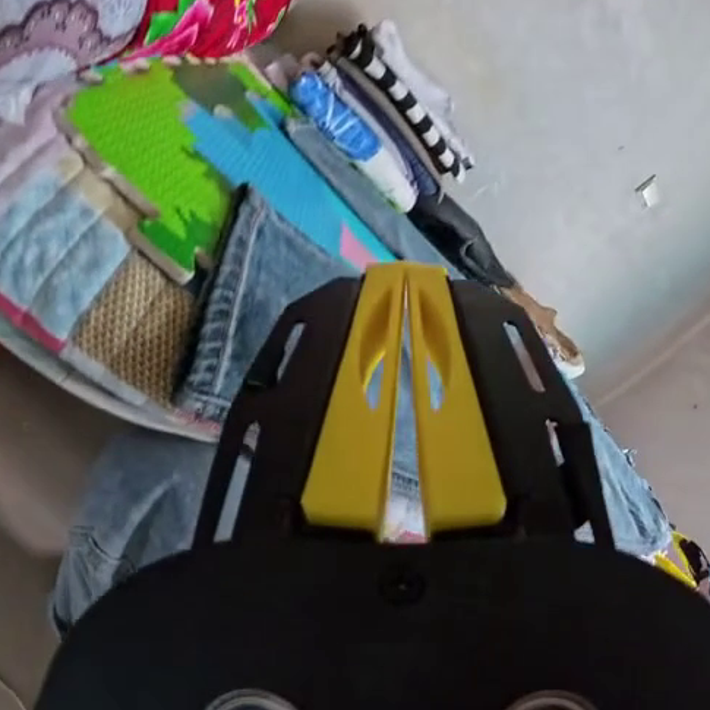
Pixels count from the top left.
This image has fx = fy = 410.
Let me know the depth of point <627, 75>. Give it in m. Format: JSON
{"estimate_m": 1.007}
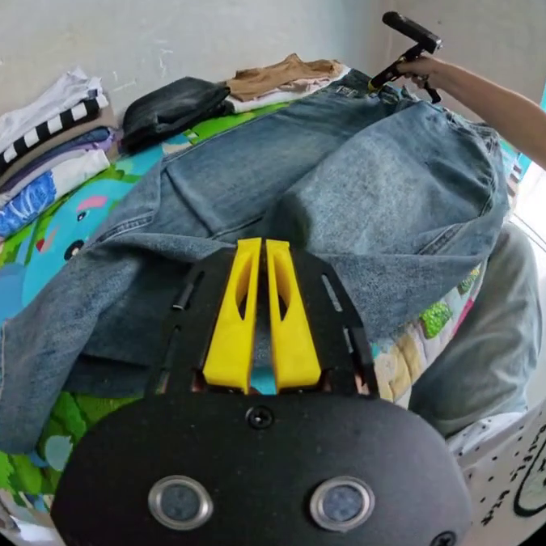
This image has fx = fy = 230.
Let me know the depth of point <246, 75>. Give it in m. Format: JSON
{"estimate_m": 0.686}
